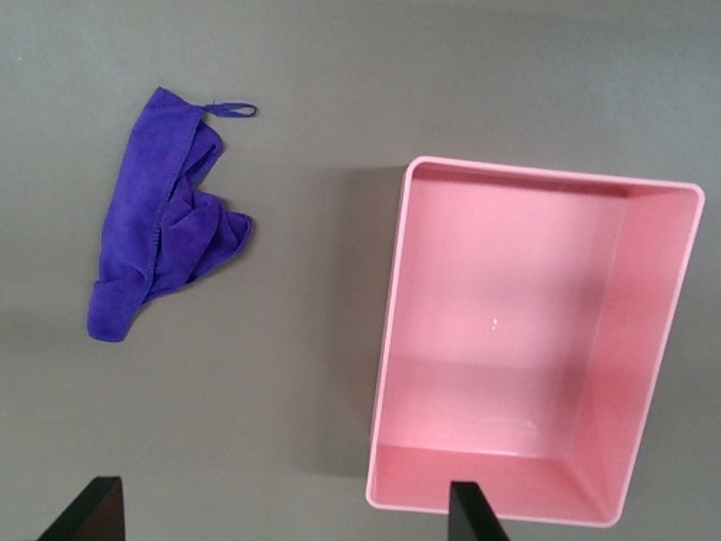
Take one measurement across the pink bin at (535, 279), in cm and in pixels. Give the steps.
Actual span: about 32.9 cm
Edges: (513, 517), (555, 172)
Span in pixels = sqrt((555 - 513)^2 + (517 - 172)^2) = 348 px
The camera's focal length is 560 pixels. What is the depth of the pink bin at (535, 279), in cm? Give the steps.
Distance from the camera = focal length * actual span / span in pixels = 560 * 32.9 / 348 = 52.9 cm
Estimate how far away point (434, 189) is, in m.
0.537
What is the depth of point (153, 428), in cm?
61.0
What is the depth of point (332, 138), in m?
0.530
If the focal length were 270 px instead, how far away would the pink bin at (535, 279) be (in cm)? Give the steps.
Distance from the camera = focal length * actual span / span in pixels = 270 * 32.9 / 348 = 25.5 cm
